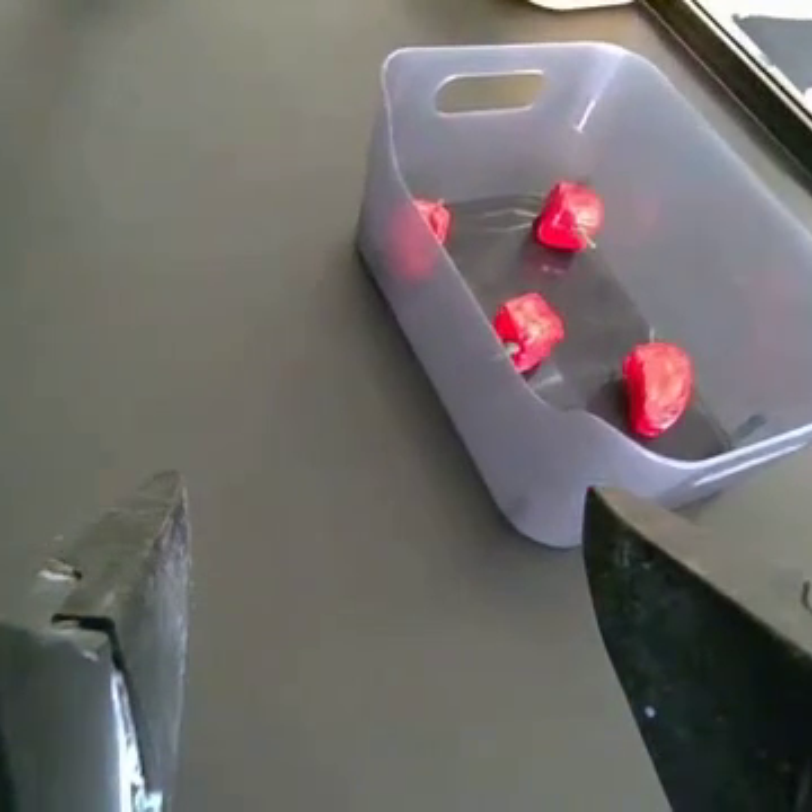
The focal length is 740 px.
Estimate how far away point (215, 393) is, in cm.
28.4
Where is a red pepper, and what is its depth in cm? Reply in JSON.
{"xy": [655, 364], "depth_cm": 30.9}
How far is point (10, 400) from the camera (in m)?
0.263
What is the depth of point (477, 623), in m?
0.256
